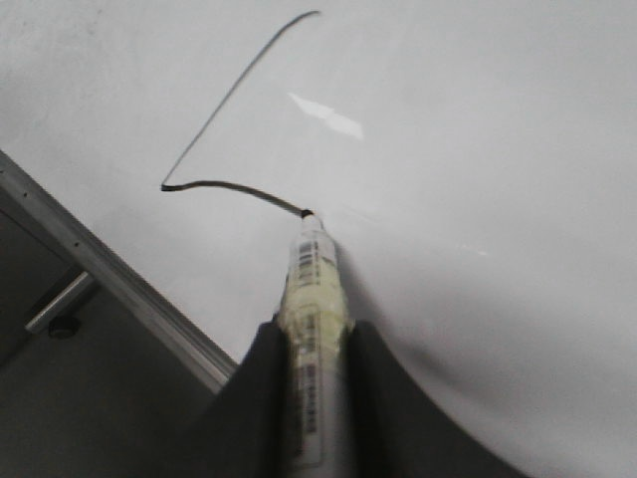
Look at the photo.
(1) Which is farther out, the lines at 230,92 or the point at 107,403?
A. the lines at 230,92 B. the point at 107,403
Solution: B.
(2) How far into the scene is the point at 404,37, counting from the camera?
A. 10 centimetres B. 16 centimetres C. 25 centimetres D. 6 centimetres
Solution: B.
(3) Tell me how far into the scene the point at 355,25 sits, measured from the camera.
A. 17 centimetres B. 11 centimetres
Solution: A.
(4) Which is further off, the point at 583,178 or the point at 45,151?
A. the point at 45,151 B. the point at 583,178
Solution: A.
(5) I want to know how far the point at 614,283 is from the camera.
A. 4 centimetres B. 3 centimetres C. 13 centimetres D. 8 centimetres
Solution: C.
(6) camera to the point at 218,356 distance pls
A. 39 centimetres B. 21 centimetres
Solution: B.
